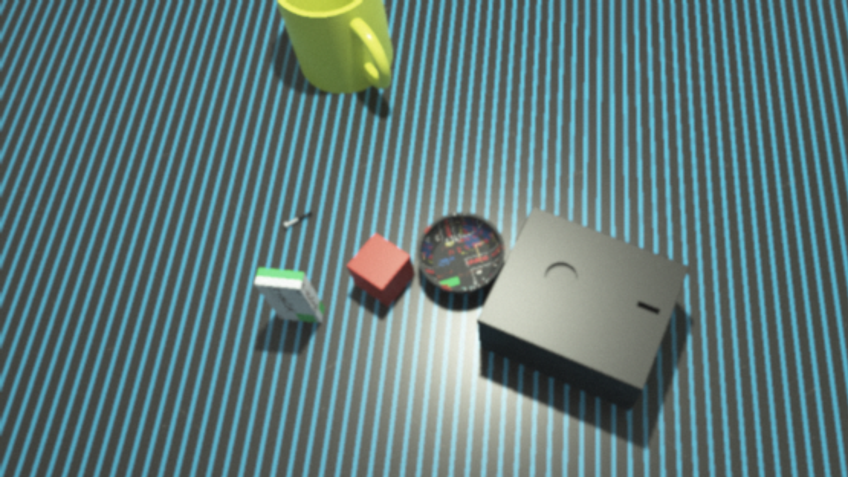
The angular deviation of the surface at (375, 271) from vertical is 89°.
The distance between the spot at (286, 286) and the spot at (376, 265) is 66 millimeters.
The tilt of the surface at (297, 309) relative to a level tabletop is 90°.
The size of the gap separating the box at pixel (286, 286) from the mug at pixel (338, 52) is 173 millimeters.
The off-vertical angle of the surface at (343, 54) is 0°.
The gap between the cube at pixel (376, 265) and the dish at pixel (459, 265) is 4 millimeters.
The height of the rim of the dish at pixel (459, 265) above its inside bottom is 17 millimeters.
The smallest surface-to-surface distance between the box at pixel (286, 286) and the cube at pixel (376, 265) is 27 millimeters.
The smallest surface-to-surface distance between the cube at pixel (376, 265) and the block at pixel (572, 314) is 66 millimeters.
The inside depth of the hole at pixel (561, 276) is 3 millimeters.
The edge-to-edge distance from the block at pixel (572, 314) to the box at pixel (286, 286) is 114 millimeters.
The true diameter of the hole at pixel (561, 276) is 21 millimeters.
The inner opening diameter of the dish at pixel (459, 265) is 58 millimeters.
